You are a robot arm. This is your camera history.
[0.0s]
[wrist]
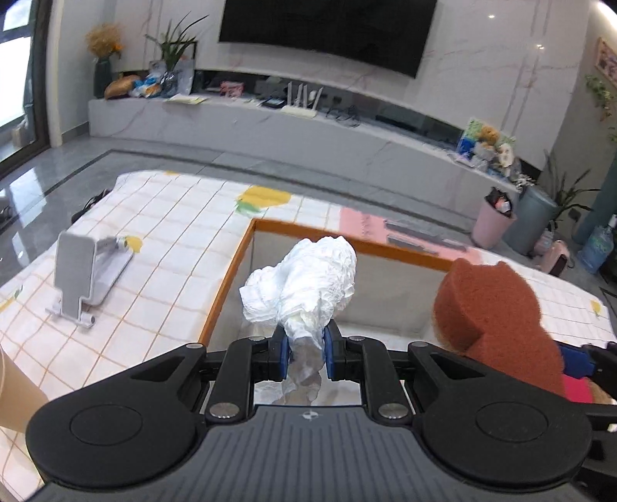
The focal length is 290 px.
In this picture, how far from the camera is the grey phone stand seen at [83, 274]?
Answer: About 8.5 inches.
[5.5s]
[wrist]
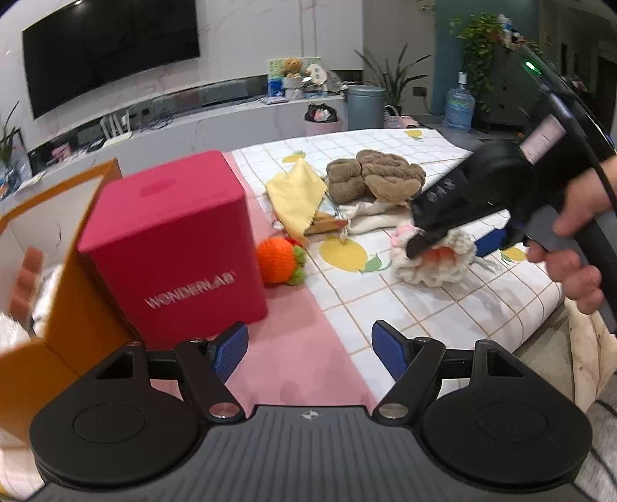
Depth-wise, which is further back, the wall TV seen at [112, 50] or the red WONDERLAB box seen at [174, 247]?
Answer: The wall TV.
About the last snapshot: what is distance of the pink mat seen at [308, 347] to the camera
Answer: About 8.3 inches.
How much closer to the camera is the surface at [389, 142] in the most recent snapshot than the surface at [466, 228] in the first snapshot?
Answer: 35.9 inches.
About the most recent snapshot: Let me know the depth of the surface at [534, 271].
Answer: About 10.1 inches.
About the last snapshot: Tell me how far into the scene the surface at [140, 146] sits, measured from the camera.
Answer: About 53.3 inches.
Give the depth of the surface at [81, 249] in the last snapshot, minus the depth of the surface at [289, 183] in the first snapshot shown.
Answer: -51.1 inches.
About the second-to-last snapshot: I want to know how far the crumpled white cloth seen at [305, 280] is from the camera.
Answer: About 5.3 inches.
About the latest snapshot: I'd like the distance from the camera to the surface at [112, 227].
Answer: About 5.6 inches.
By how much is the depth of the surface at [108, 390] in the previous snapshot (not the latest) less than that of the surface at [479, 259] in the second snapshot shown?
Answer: 8.5 inches.
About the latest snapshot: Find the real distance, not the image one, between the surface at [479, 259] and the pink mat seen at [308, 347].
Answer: About 8.1 inches.
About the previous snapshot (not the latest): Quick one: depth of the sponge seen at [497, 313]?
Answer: About 4.6 inches.
